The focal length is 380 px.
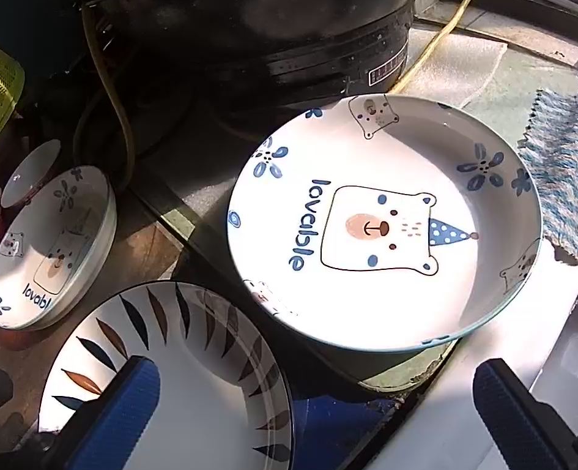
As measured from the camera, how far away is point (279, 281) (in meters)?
0.218

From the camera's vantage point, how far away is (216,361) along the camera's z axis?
22.8 centimetres

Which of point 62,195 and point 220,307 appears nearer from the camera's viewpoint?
point 220,307

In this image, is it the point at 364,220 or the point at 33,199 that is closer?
the point at 364,220

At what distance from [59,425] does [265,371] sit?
0.172 m

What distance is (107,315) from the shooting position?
0.831ft

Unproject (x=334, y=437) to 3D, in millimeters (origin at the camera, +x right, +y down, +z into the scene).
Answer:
(25, 114, 189)

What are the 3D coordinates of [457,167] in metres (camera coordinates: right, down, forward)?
(0.114, -0.048, 0.237)

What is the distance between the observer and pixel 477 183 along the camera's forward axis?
0.225 metres

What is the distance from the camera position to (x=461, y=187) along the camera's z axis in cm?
23.0

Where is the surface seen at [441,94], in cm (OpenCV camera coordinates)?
(13.0, -12.4, 29.2)

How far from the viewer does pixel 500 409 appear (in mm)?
80

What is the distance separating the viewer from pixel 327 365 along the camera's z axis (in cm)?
21.4

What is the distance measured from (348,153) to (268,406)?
0.177 metres

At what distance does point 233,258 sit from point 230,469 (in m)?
0.124

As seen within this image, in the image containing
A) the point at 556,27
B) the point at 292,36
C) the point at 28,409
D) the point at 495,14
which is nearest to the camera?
the point at 292,36

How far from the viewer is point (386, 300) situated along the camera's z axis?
0.658 feet

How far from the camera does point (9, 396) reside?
0.147 m

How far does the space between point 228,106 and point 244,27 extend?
93mm

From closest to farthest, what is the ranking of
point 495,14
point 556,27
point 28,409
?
1. point 28,409
2. point 556,27
3. point 495,14

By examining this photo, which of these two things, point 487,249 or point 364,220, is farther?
point 364,220

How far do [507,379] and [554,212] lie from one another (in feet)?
0.561

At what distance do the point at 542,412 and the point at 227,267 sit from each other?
0.223 metres
